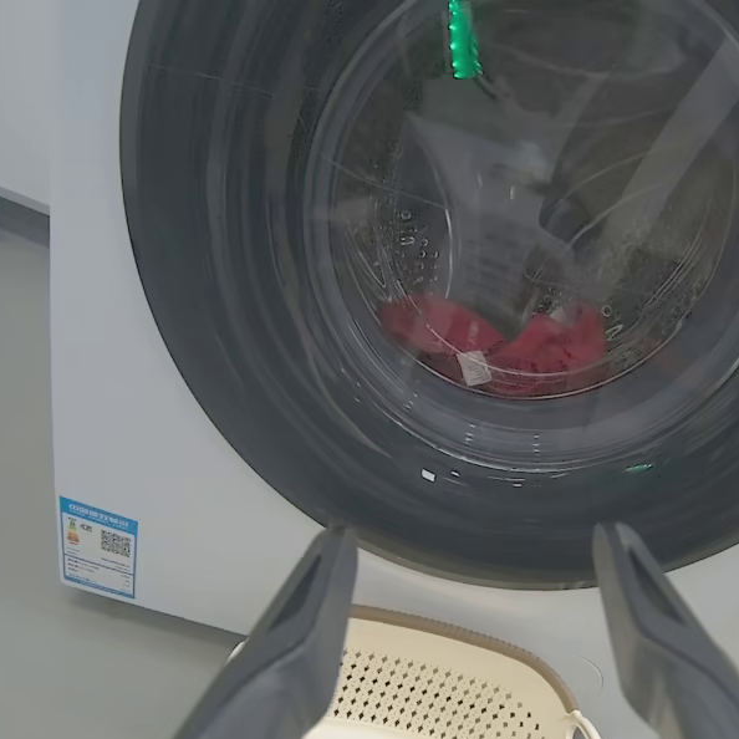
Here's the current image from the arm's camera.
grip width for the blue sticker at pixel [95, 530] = 6.2 centimetres.
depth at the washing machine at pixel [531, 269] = 42.7 centimetres.
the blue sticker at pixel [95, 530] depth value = 47.4 centimetres.
